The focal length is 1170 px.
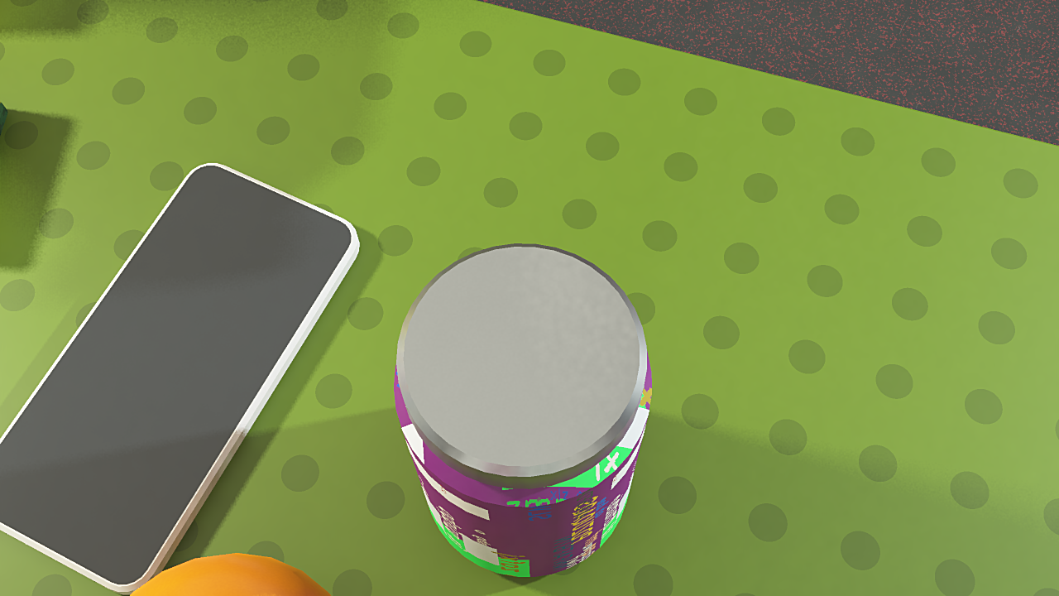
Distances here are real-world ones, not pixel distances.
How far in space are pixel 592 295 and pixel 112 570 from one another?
192 mm

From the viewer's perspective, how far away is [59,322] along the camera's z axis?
42.6cm

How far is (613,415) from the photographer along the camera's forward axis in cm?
28.7

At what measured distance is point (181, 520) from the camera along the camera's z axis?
0.387 metres

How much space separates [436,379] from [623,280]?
15.2cm

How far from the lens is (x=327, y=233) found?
430 mm

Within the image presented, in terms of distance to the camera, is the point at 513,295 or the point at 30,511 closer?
the point at 513,295

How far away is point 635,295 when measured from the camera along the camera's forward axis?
0.427 meters

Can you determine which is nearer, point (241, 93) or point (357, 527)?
point (357, 527)

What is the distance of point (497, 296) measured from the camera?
0.301 m

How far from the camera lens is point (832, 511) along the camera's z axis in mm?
394

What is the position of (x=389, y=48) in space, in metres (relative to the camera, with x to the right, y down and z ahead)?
(-0.057, -0.101, 0.474)

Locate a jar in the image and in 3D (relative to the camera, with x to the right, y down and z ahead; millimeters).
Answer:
(524, 405), at (-1, 26, 289)

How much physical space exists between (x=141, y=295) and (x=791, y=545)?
0.796 feet

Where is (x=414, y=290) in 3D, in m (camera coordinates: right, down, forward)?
(-0.042, -0.003, 0.429)

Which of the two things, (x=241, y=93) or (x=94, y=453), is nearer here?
(x=94, y=453)

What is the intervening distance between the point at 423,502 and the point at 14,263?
18.0 centimetres

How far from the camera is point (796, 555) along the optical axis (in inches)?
15.26
